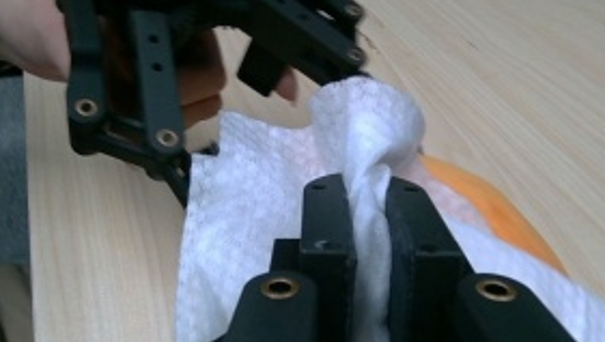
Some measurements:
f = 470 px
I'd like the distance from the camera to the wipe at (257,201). about 0.121 meters
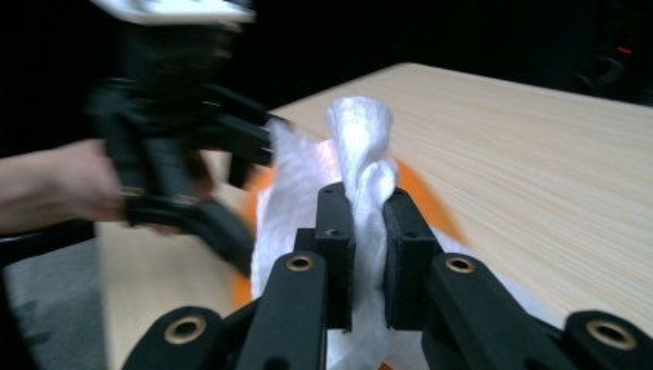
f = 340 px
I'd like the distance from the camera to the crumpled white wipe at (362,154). about 0.100 meters
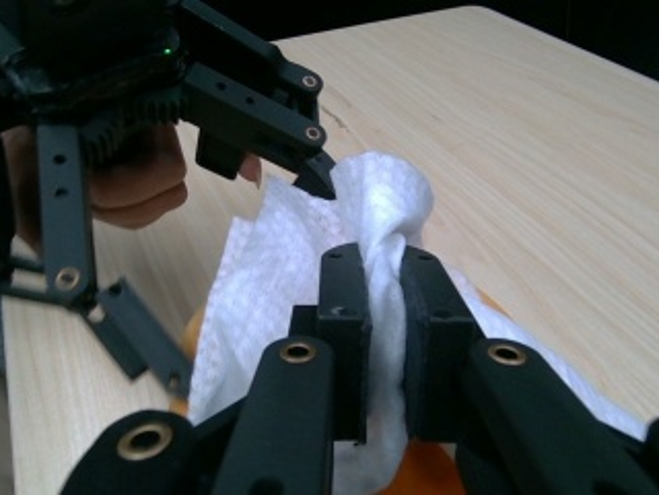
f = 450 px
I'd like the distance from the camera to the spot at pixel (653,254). about 0.281 meters
